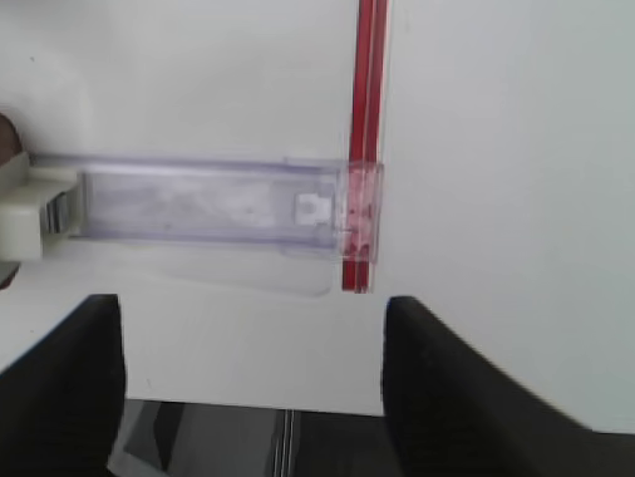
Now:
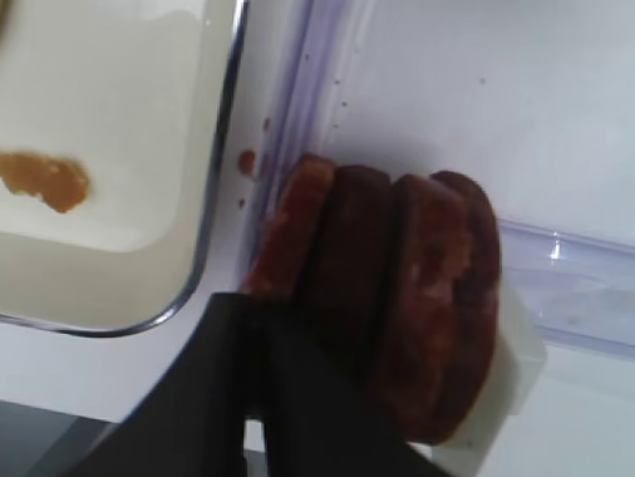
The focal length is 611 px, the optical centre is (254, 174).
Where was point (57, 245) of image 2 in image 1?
out of view
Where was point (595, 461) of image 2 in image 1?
[244, 348]
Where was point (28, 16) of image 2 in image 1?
out of view
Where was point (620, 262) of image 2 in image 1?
[177, 173]
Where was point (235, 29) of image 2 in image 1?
out of view
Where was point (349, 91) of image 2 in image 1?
out of view
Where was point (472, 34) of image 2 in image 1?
[14, 32]
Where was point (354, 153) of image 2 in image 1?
out of view
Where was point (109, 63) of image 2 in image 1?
out of view
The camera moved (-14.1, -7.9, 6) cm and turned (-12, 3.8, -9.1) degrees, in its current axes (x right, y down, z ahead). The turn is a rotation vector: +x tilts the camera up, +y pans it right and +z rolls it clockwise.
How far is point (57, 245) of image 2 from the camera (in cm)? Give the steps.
In image 1: out of view, so can't triangulate
Estimated depth ~ 17.6 cm
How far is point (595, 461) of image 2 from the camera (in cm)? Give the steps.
In image 1: (244, 348)
Lens distortion: small
Corrected for the turn = (244, 348) rotated by (12, -3.8, 9.1) degrees = (188, 210)
Parallax in x = 188 - 595 = -407 px
Pixels from centre = 188 - 254 = -66 px
Depth = (focal length * move right - pixels from centre * move ahead) / parallax = (611 * (-14.1) - (-66) * 6) / (-407) = (-8615.1 - (-396)) / (-407) = -8219.1 / (-407) = 20.2 cm
